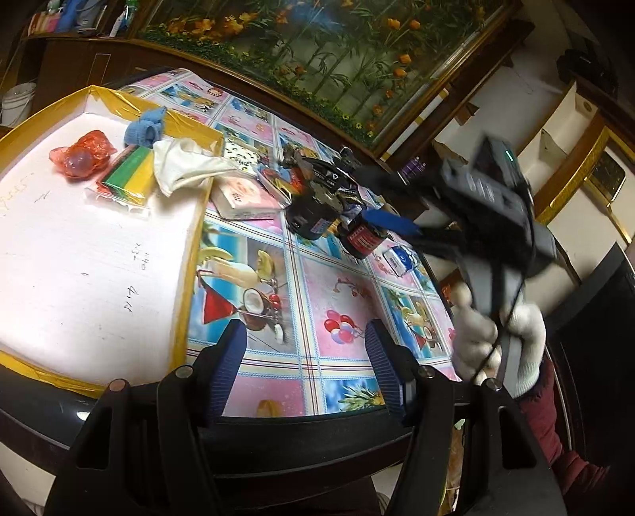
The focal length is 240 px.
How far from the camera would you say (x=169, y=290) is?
0.510 ft

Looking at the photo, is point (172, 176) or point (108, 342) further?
point (172, 176)

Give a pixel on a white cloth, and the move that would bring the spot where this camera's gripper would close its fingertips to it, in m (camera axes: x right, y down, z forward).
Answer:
[183, 163], offset (-0.108, -0.120, 0.055)

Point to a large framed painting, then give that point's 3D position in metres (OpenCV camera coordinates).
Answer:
[318,52], at (0.071, -1.194, 1.026)

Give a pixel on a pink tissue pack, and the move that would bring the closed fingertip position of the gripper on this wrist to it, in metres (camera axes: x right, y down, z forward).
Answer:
(246, 197), offset (-0.062, -0.101, 0.116)

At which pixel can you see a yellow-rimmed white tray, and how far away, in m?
(99, 258), 0.128 m

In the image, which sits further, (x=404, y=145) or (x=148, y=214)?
(x=404, y=145)

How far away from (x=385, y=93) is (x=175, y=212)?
5.368ft

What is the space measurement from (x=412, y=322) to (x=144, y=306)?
1.157 ft

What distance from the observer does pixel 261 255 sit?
0.243m

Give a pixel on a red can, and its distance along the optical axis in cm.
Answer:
[363, 238], 34.4 cm

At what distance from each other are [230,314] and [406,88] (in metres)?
1.753

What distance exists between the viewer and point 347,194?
0.364 meters

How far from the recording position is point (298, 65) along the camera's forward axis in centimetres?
107.8

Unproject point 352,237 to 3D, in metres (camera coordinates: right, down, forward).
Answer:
(0.068, -0.032, 0.352)

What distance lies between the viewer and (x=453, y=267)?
1.369m

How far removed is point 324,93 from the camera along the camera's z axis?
1.239 metres

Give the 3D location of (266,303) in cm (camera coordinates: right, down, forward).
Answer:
(-3.4, 3.7, 20.7)

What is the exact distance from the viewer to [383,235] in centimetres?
34.2

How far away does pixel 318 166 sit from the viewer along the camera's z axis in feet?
1.125

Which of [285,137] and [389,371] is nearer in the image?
[389,371]

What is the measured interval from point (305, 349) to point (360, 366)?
0.066 meters

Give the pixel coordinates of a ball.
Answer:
(81, 155)
